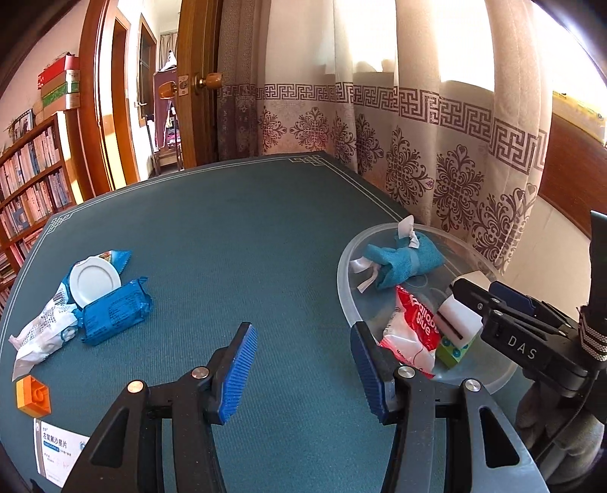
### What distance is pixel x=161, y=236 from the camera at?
28.3 cm.

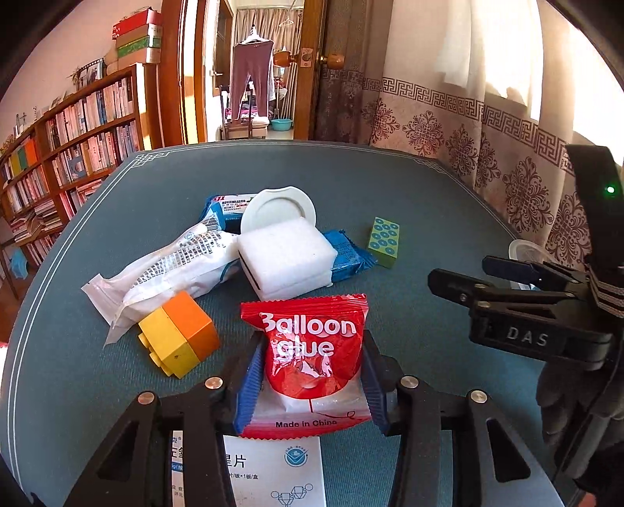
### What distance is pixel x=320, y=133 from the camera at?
79.6 cm.

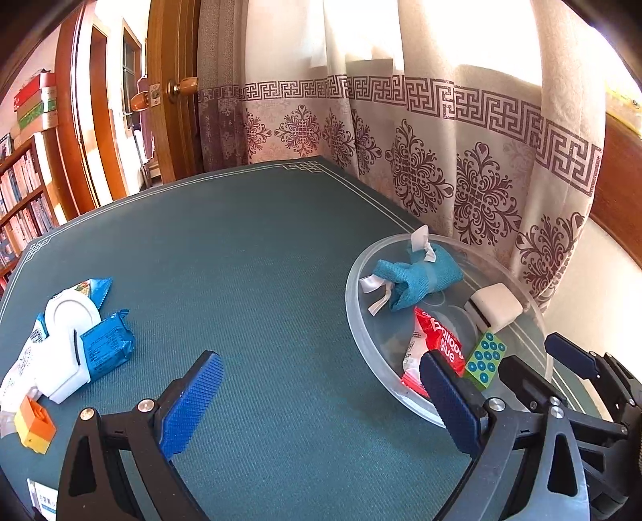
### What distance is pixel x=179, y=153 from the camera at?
50.8 cm.

